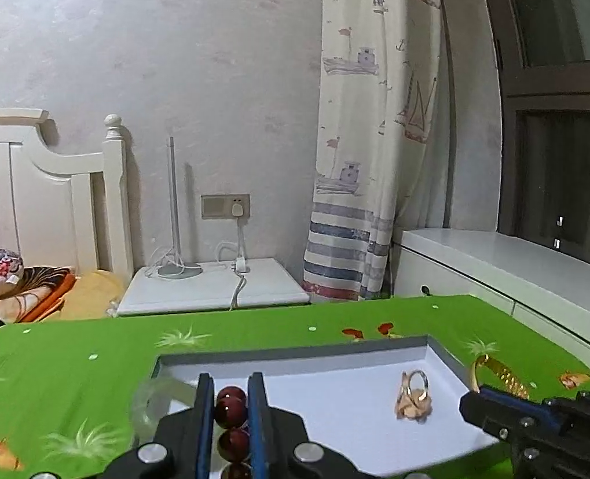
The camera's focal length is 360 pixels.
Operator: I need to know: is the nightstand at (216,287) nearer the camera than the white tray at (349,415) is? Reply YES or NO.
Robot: NO
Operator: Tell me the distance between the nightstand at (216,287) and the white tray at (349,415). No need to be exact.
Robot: 787 mm
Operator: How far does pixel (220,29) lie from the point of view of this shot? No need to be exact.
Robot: 1143 mm
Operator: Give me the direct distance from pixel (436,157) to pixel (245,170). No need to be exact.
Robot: 677 mm
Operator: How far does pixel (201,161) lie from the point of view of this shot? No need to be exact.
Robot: 1220 mm
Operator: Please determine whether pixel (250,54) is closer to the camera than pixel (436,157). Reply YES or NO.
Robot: NO
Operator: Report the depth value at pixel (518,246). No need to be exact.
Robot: 794 mm
